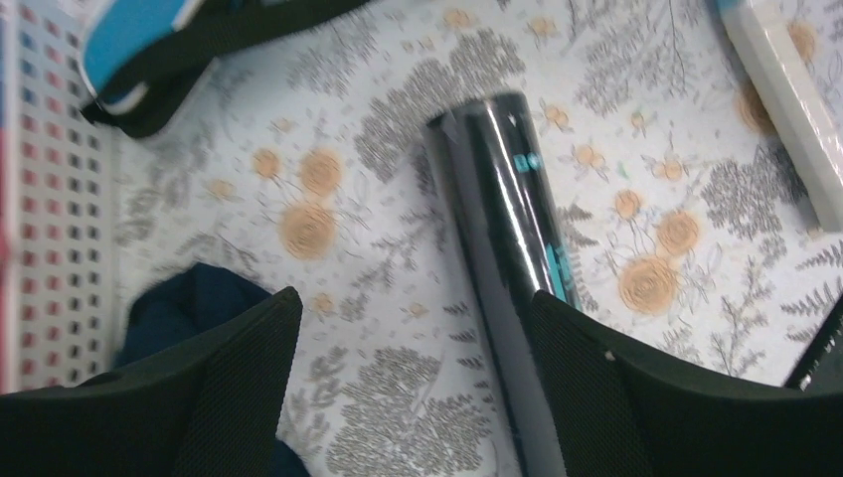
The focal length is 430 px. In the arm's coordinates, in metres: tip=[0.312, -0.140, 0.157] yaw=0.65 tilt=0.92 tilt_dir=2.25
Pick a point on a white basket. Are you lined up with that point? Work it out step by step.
White basket: at (60, 327)
Spot straight below the gripper: (427, 280)
Error right in the picture ≈ -0.212 m
Error up in the picture ≈ -0.026 m
Picture right, in the arm's axes = (cos(yaw), sin(yaw)) = (cos(0.65), sin(0.65)) = (0.796, 0.605)
Picture up, in the arm's axes = (-sin(yaw), cos(yaw)) = (-0.605, 0.796)
Move = error right · picture right + error up · picture up = -0.212 · (0.796, 0.605) + (-0.026) · (-0.605, 0.796) = (-0.153, -0.149) m
New position = tip + move = (0.312, -0.140) + (-0.153, -0.149) = (0.159, -0.289) m
Distance to move = √((-0.153)² + (-0.149)²) = 0.214 m
Lined up (within 0.02 m)? 0.214 ≥ 0.02, so no
